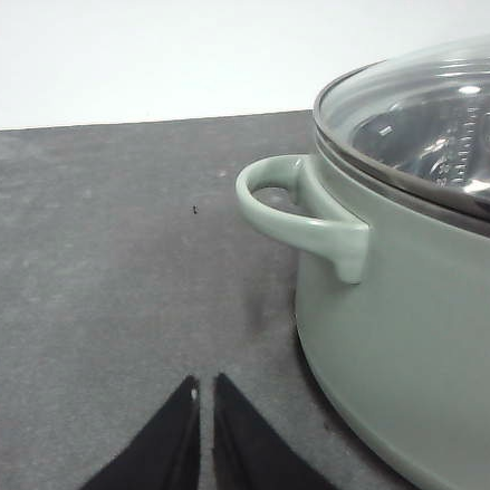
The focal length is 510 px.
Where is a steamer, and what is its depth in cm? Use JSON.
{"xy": [433, 334], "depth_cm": 17.0}
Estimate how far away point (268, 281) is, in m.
0.371
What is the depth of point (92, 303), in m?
0.364
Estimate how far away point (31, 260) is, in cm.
42.0
